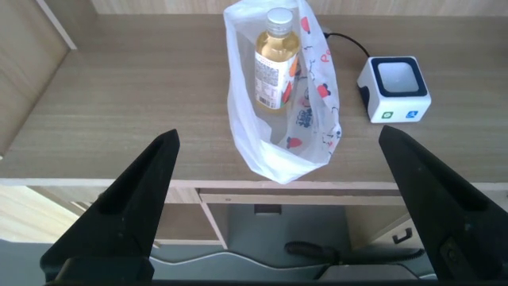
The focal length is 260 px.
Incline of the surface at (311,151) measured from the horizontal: 46°
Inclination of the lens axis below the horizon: 56°
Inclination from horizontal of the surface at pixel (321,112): 63°
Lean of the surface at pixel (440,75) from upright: 90°
